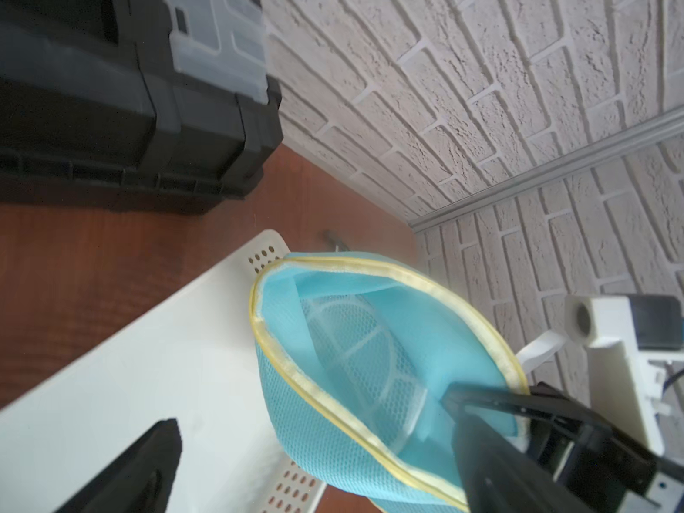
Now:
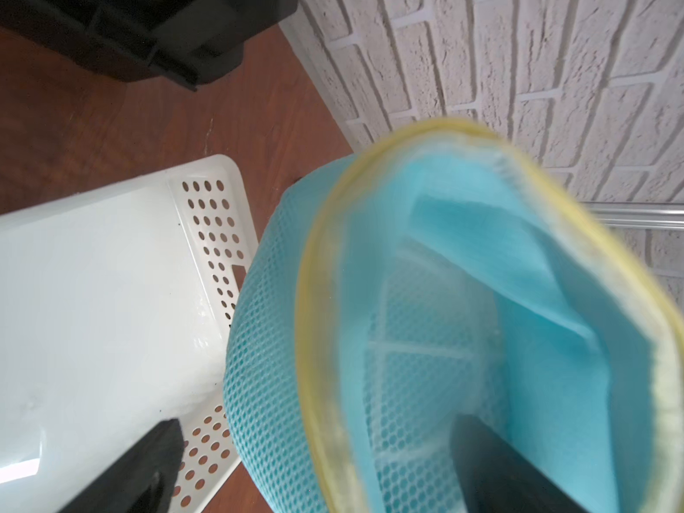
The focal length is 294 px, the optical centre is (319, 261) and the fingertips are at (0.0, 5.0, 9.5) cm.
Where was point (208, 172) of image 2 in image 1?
[262, 244]
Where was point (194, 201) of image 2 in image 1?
[258, 267]
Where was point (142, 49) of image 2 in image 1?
[216, 190]
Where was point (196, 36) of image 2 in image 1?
[241, 172]
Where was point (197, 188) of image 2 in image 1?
[258, 258]
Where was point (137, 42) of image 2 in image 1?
[213, 188]
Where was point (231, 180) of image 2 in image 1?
[277, 242]
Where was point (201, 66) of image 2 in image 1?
[244, 186]
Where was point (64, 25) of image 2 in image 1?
[184, 195]
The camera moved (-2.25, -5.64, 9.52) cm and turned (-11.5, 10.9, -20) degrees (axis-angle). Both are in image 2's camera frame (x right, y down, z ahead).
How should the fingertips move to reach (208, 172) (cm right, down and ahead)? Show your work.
In image 1: (262, 244)
Lens distortion: small, but non-square pixels can throw off triangulation
Depth by eye ≈ 23.2 cm
Right of the camera ≈ -8.8 cm
Down from the camera ≈ -6.6 cm
Offset = (right, down, depth) − fingertips = (-8.8, -6.6, 23.2) − (0.0, 5.0, 9.5) = (-8.8, -11.6, 13.7) cm
Is that point where the fingertips would close? no
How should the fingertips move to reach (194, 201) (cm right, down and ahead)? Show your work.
In image 1: (258, 267)
Lens distortion: small, but non-square pixels can throw off triangulation
Depth by eye ≈ 26.4 cm
Right of the camera ≈ -11.2 cm
Down from the camera ≈ -5.0 cm
Offset = (right, down, depth) − fingertips = (-11.2, -5.0, 26.4) − (0.0, 5.0, 9.5) = (-11.2, -10.0, 16.9) cm
Is that point where the fingertips would close? no
